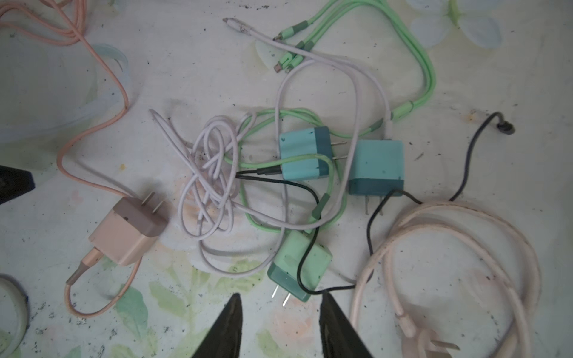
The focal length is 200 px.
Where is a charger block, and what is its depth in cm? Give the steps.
Pixel: (377, 170)
Edges: (375, 195), (377, 140)
Apparent span = √((377 - 375)² + (195 - 140)²) = 55 px
Real span ≈ 4.4 cm
Depth = focal length × real span / apparent span = 200 × 4.4 / 55 = 16.0 cm
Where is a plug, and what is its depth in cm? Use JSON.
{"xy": [132, 225], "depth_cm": 18.0}
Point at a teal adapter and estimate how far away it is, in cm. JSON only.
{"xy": [307, 140], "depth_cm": 17.4}
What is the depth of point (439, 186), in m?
0.189
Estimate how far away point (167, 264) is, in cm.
20.3
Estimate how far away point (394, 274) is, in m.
0.186
